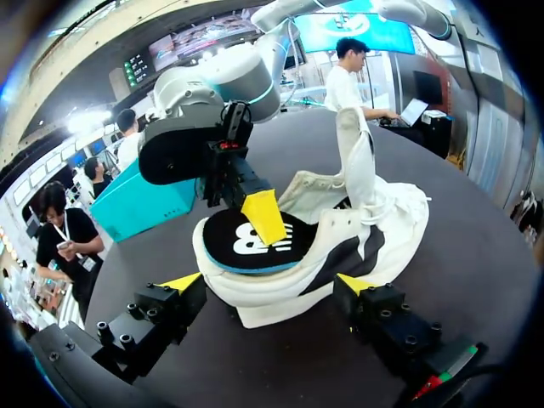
Comparing how far pixel (x=287, y=167) and the black insole at (x=247, y=241) are from the camera, the farther is pixel (x=287, y=167).
Comparing how far pixel (x=185, y=286) and pixel (x=400, y=93) are from the camera, the farther is pixel (x=400, y=93).
Comparing how far pixel (x=132, y=229) and pixel (x=393, y=210) are from the camera, the farther is pixel (x=132, y=229).
Comparing how far pixel (x=172, y=253) and pixel (x=272, y=297) are from the camera, the farther is pixel (x=172, y=253).
